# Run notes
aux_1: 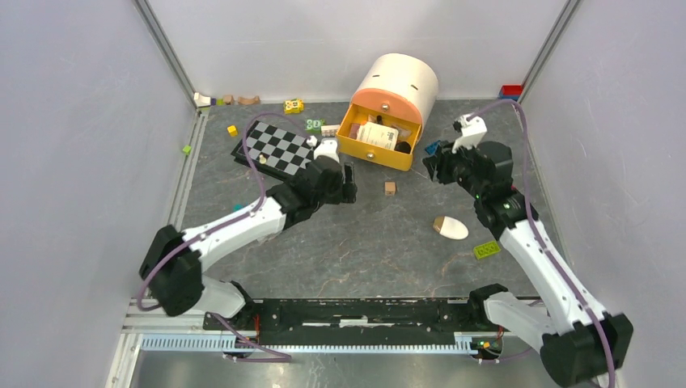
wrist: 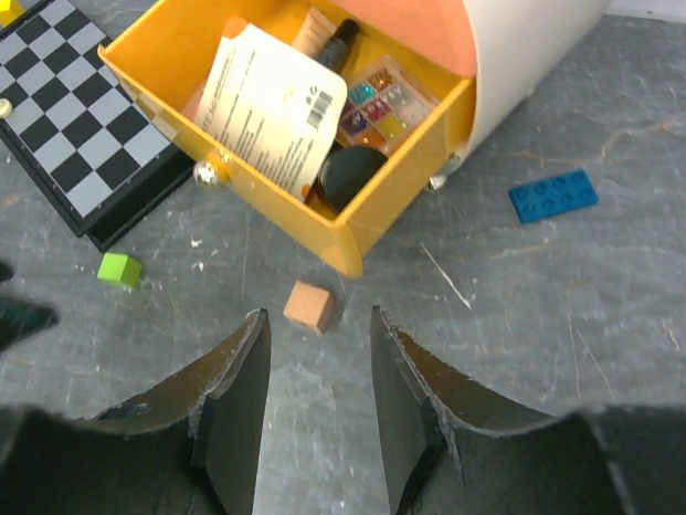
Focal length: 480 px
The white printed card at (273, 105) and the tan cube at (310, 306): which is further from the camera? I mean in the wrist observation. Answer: the tan cube
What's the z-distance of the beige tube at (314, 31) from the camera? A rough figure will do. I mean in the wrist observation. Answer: 15 inches
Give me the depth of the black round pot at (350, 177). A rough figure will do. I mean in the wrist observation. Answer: 11 inches
